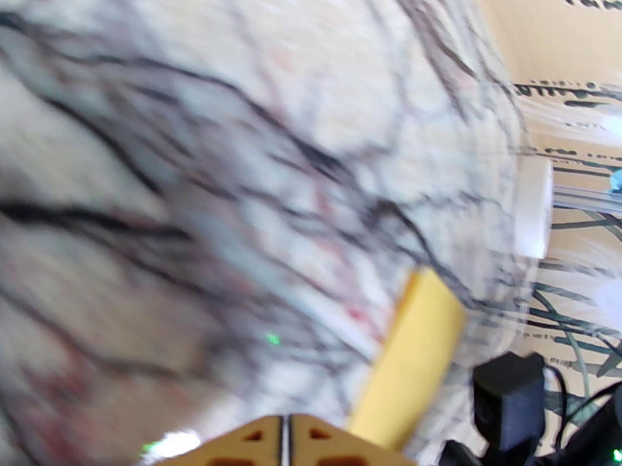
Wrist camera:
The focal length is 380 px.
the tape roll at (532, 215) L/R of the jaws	right
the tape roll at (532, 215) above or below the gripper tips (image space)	above
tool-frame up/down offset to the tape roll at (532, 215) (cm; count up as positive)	-4
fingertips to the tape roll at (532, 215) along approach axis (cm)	23
